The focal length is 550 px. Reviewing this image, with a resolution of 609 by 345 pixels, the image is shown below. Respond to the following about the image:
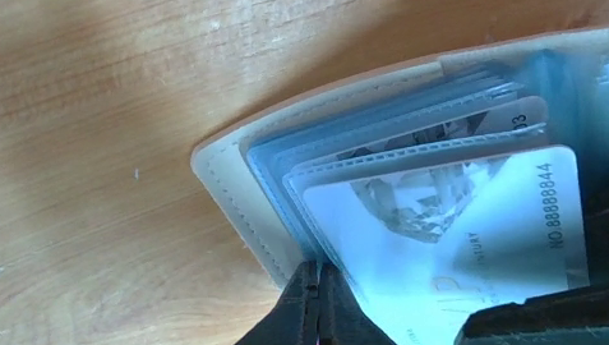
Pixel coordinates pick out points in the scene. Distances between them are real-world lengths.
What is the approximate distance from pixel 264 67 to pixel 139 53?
0.03 metres

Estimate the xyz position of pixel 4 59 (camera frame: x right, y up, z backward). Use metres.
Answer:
(-0.052, 0.020, -0.099)

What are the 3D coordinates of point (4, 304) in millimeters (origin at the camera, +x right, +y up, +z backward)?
(-66, -29, -122)

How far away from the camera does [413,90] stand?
0.12m

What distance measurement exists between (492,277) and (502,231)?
0.048 ft

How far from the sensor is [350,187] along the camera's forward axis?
115 mm

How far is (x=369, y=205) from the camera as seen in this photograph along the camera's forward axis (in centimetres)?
11.7

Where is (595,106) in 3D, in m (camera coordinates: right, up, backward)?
(0.058, 0.013, -0.109)

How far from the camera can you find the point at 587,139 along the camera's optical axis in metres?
0.11

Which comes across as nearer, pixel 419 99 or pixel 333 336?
pixel 333 336

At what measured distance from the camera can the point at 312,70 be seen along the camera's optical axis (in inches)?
4.85

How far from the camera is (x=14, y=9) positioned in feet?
0.32

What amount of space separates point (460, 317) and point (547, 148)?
52mm

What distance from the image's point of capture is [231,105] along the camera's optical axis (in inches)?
4.73

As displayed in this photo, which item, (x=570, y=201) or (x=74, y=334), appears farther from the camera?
(x=74, y=334)

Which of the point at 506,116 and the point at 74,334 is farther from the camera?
the point at 74,334

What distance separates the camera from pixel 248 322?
6.07 inches

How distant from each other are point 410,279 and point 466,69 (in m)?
0.05

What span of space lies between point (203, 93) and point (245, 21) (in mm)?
17

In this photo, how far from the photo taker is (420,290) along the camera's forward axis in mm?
129
